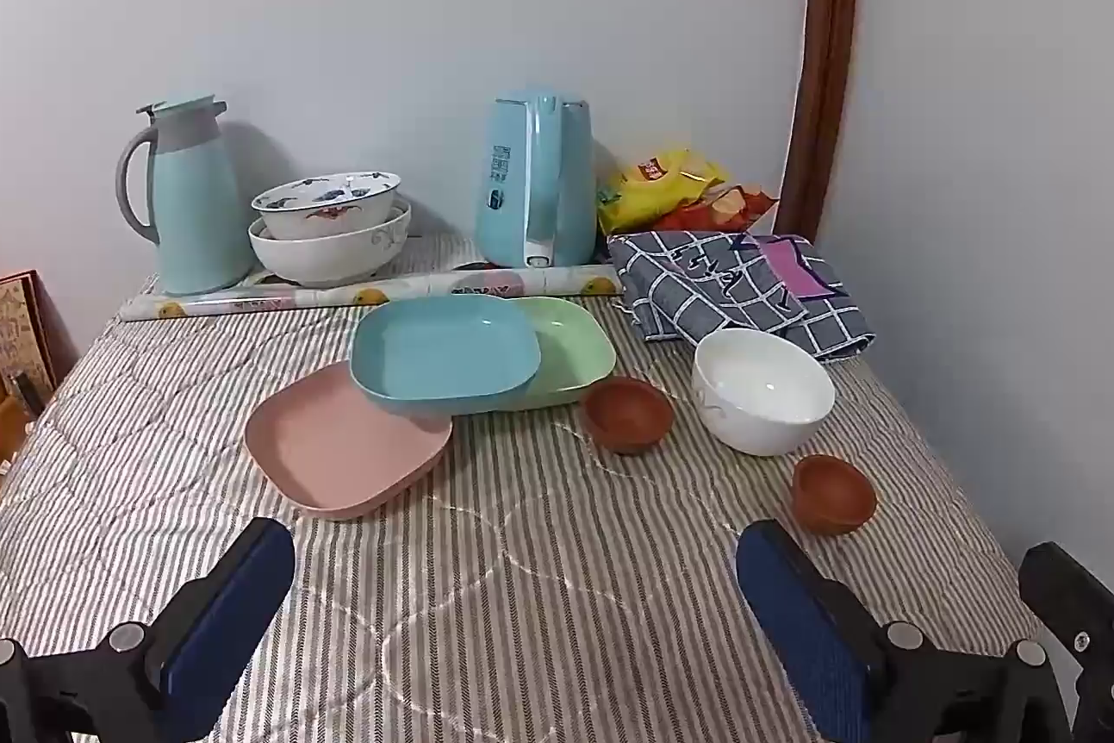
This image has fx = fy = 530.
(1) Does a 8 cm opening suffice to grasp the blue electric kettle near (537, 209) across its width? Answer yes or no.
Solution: no
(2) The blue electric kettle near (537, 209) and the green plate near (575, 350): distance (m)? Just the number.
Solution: 0.147
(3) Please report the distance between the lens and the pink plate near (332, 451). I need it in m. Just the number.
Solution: 0.382
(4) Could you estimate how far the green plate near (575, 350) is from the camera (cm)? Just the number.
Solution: 49.2
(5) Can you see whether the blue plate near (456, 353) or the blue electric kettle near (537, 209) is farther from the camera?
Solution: blue electric kettle
